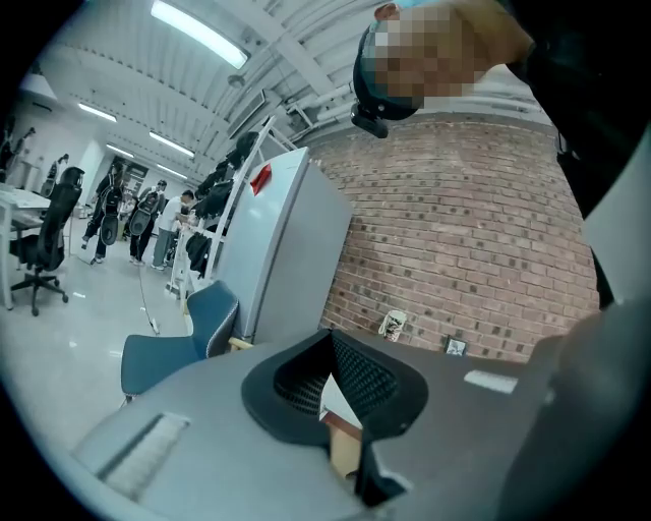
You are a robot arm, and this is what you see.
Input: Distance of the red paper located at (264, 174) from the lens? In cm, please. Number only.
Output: 66.2
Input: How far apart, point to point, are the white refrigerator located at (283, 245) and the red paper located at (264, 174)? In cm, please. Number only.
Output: 37.5
